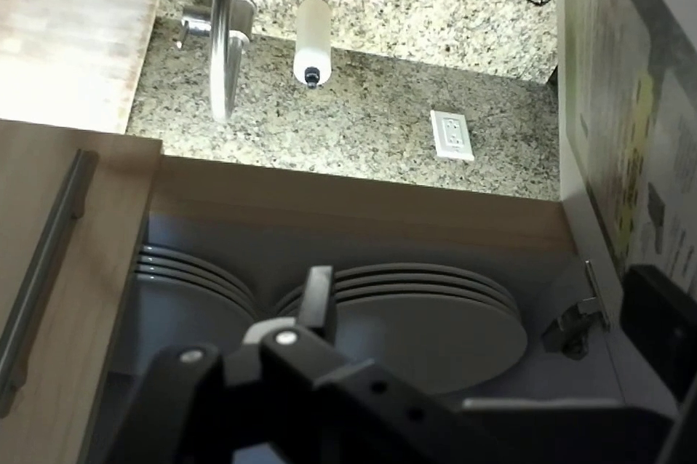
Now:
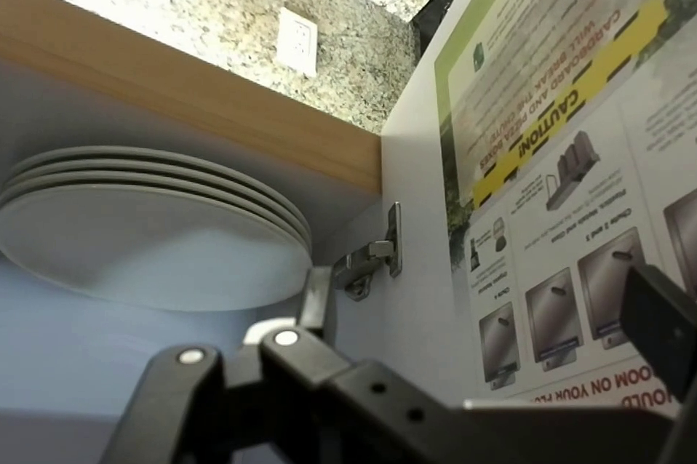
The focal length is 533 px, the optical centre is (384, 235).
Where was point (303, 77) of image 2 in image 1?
[464, 164]
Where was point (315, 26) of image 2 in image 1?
[462, 116]
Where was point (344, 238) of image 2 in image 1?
[550, 301]
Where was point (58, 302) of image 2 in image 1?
hidden
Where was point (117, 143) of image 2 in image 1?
[349, 266]
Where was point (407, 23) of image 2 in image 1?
[544, 85]
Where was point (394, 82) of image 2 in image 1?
[548, 142]
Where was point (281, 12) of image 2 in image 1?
[431, 114]
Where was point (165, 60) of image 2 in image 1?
[370, 192]
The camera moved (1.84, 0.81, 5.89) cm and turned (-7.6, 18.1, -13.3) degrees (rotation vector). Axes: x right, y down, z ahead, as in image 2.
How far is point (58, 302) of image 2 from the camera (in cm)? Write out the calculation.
In image 1: hidden, so can't triangulate
Depth by eye ≈ 56.4 cm
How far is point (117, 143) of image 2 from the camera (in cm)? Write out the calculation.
In image 1: (349, 266)
Lens distortion: small
Without the rotation = (349, 266) rotated by (7.6, -18.1, 13.3) degrees = (173, 165)
Disparity in x = 173 - 117 = 56 px
Pixels from centre = 173 - 384 = -211 px
Depth = (focal length · move right - pixels from centre · move ahead) / disparity = (533 · 1.84 - (-211) · 5.89) / 56 = (980.72 - (-1242.79)) / 56 = 2223.51 / 56 = 39.7 cm
